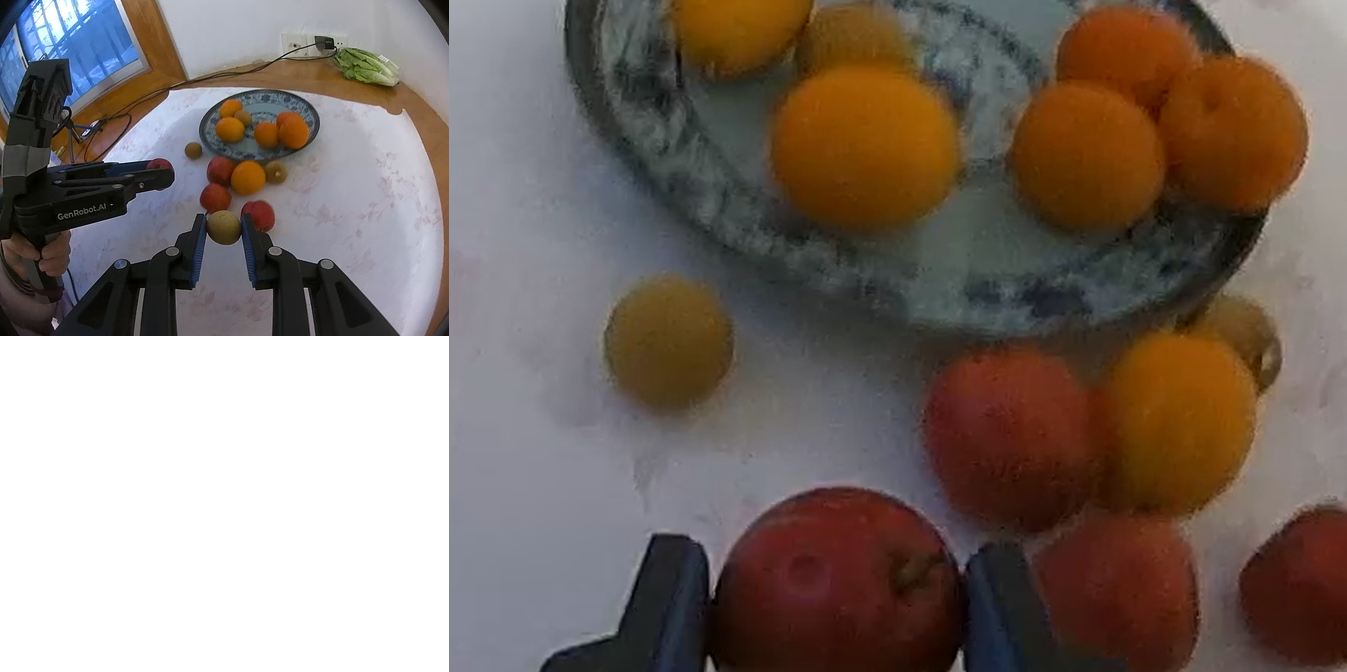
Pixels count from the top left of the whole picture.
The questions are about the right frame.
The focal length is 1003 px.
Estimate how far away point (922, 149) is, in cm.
19.3
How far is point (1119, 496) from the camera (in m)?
0.177
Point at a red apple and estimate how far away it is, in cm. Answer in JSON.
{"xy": [839, 612], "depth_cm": 10.8}
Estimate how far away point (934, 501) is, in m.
0.184
